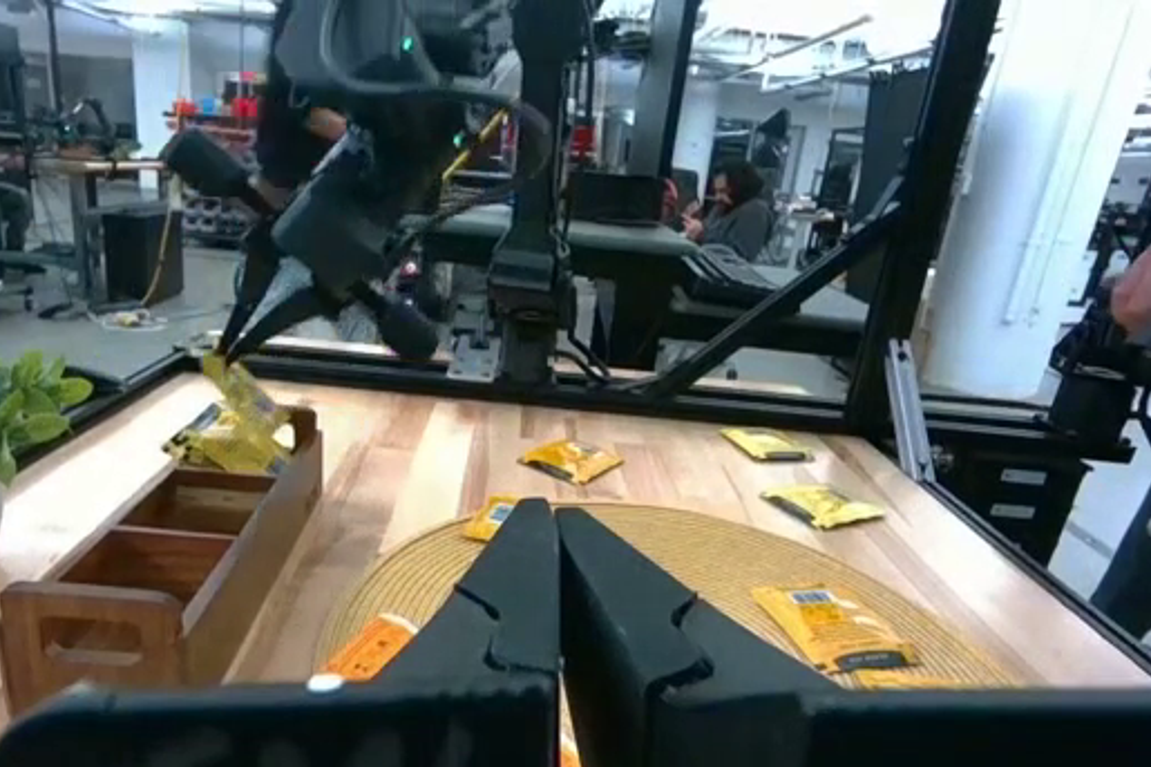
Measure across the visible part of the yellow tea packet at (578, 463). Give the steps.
Real span: about 6.9 cm
Edges: (530, 449), (606, 471)
Span in pixels = sqrt((606 - 530)^2 + (471 - 449)^2) = 79 px
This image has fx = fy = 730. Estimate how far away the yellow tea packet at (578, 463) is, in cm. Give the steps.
Depth = focal length * real span / span in pixels = 730 * 6.9 / 79 = 63.8 cm
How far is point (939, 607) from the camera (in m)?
0.476
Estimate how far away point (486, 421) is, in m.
0.705
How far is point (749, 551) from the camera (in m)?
0.516
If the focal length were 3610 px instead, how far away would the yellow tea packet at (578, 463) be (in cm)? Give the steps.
Depth = focal length * real span / span in pixels = 3610 * 6.9 / 79 = 315.3 cm
